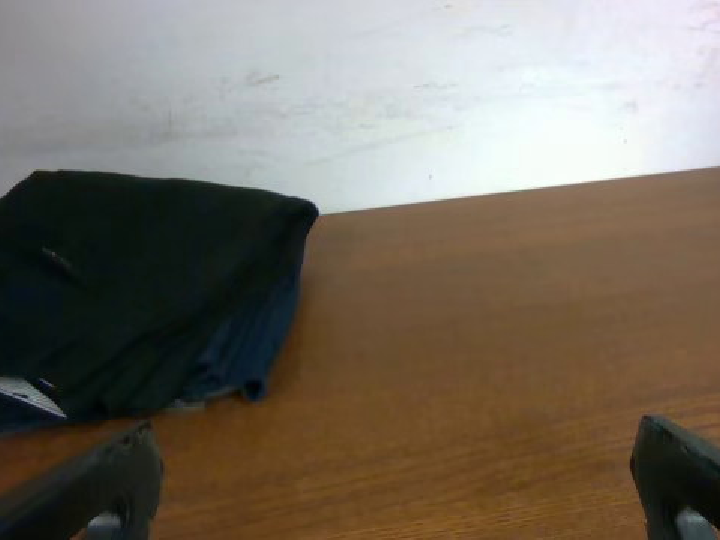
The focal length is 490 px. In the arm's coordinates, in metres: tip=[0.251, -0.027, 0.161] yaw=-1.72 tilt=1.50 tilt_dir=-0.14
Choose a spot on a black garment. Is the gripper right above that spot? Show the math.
Black garment: at (84, 284)
Going straight down, the gripper lands: below the picture
Gap right in the picture: about -0.246 m
Gap up in the picture: about 0.247 m
Picture right, in the arm's axes = (cos(yaw), sin(yaw)) = (cos(-1.72), sin(-1.72)) = (-0.149, -0.989)
Picture up, in the arm's axes = (-sin(yaw), cos(yaw)) = (0.989, -0.149)
Move = gap right * picture right + gap up * picture up = -0.246 * (-0.149, -0.989) + 0.247 * (0.989, -0.149) = (0.281, 0.206) m
New position = tip + move = (0.251, -0.027) + (0.281, 0.206) = (0.532, 0.179) m
Length of the move = sqrt(0.281^2 + 0.206^2) = 0.348 m
Lined up (within 0.02 m)? 0.348 >= 0.02, so no
